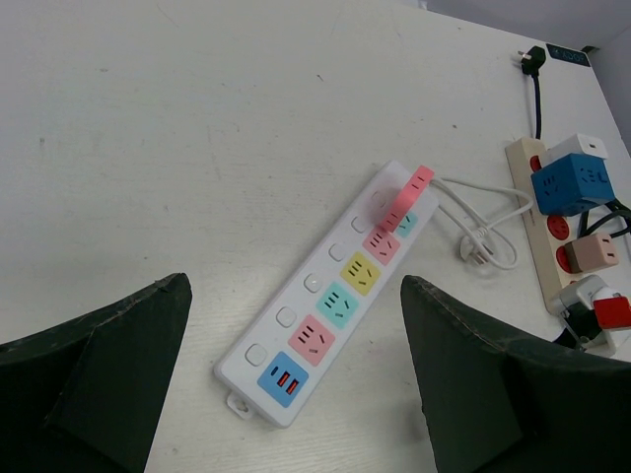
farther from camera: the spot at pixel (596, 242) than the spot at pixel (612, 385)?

Yes

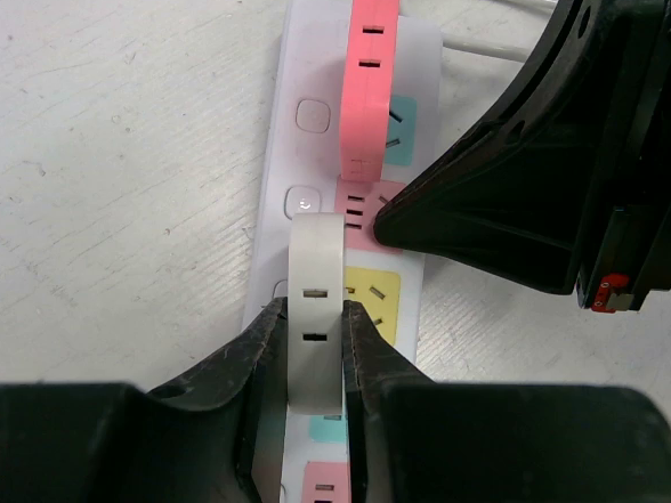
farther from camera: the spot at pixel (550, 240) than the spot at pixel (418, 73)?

No

